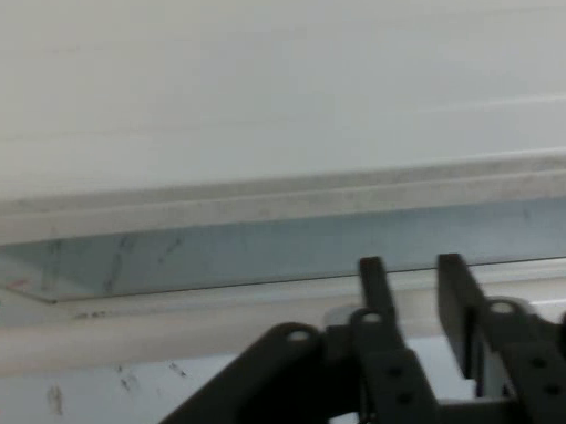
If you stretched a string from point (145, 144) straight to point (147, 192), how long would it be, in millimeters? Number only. 18
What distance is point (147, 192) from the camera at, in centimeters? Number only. 24.5
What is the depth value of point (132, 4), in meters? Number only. 0.267
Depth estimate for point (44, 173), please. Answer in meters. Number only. 0.247
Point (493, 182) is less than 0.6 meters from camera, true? Yes.
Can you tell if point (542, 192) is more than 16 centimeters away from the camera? Yes.
